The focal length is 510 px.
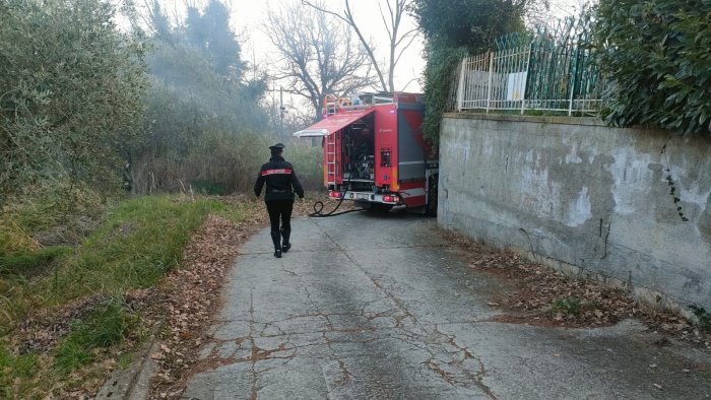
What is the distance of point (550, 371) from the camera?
4.20 m

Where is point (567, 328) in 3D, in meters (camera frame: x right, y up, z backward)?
(2.17, -1.32, -5.18)

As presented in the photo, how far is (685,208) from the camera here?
16.4 ft

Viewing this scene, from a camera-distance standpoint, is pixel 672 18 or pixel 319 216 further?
pixel 319 216

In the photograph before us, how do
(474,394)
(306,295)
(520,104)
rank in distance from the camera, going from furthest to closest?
(520,104) → (306,295) → (474,394)

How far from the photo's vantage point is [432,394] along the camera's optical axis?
383cm

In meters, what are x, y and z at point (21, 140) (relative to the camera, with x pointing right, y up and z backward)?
(-4.39, 0.78, -6.64)

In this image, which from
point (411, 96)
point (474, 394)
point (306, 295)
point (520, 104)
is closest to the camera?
point (474, 394)

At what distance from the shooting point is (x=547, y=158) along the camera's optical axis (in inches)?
282

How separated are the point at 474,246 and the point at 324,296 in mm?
4001

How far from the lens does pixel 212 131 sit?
19.7 meters

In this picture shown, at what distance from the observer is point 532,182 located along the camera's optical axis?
24.7ft

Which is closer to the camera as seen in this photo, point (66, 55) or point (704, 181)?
point (704, 181)

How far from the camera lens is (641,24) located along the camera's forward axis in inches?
203

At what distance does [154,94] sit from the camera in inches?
766

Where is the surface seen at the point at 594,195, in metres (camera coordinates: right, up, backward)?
(2.95, 0.06, -6.23)

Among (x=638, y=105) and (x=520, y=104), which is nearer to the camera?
(x=638, y=105)

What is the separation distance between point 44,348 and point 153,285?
70.7 inches

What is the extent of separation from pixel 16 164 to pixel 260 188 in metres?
3.50

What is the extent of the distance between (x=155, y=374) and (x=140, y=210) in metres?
10.1

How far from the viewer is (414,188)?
13.1 metres

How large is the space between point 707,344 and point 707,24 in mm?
2802

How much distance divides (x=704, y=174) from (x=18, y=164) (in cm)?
814
